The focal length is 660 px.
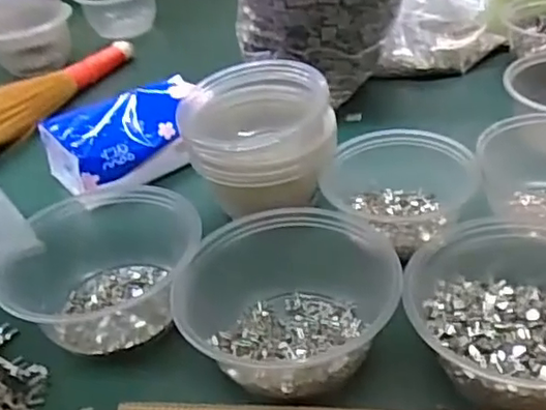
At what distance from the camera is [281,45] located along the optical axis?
24.69 inches

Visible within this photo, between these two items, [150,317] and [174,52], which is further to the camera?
[174,52]

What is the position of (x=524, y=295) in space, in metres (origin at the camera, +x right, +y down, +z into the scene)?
(0.159, 0.057, 0.408)

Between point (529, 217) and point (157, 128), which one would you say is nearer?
point (529, 217)

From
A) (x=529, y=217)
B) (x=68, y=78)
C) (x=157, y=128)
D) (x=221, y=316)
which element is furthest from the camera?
(x=68, y=78)

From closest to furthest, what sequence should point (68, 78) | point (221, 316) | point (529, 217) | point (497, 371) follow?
1. point (497, 371)
2. point (221, 316)
3. point (529, 217)
4. point (68, 78)

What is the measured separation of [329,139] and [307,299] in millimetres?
128

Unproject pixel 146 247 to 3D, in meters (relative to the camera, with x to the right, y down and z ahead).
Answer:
(-0.116, 0.039, 0.611)

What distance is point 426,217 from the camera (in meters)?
0.499

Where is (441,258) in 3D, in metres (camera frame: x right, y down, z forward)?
(0.103, 0.033, 0.399)

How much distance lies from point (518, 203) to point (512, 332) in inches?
7.03

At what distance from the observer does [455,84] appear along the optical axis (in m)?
0.712

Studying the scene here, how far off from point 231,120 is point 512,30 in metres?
0.333

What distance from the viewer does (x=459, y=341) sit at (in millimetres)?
367

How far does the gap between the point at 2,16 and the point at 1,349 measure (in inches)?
19.03

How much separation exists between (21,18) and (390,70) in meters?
0.445

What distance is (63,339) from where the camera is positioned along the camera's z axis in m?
0.440

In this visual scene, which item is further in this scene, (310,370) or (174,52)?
(174,52)

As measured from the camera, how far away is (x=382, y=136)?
1.625 feet

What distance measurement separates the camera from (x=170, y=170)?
593mm

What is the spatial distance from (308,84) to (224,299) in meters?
0.177

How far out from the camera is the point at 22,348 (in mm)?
458

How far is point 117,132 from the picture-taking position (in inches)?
22.37
